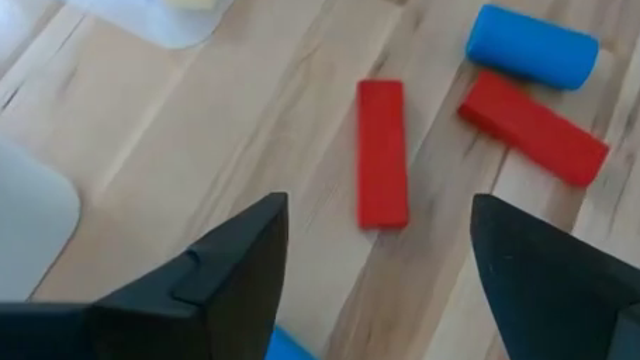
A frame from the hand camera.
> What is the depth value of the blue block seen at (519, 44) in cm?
24.0 cm
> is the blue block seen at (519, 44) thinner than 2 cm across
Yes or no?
no
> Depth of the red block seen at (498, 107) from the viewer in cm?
24.0 cm
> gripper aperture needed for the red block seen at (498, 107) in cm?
2.6 cm
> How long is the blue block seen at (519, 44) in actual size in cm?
6.4 cm
